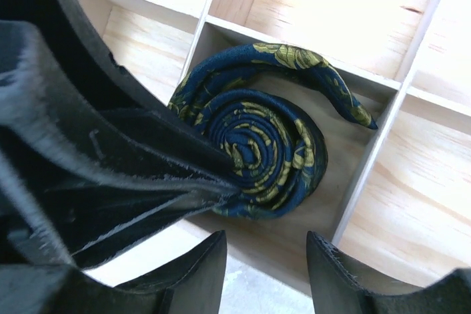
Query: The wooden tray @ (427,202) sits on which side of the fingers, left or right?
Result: Right, judging by the image.
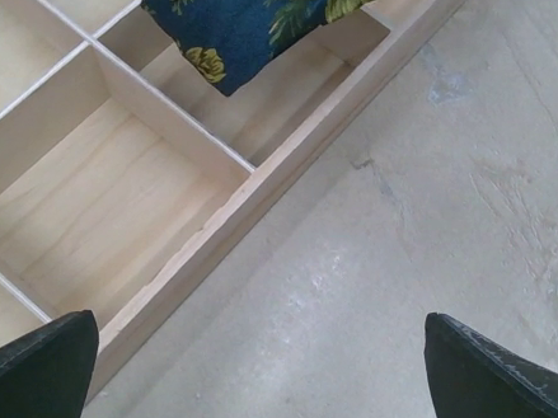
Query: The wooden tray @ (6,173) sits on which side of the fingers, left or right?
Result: Left, judging by the image.
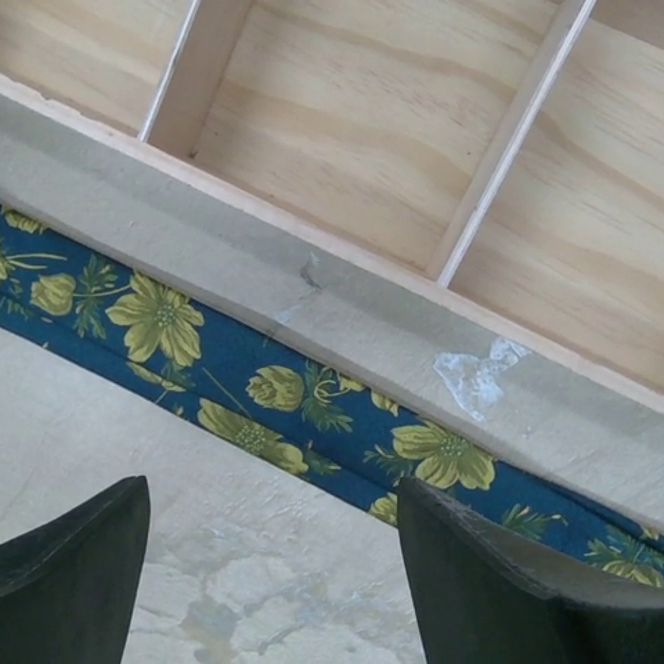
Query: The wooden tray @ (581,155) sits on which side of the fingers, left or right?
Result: Right, judging by the image.
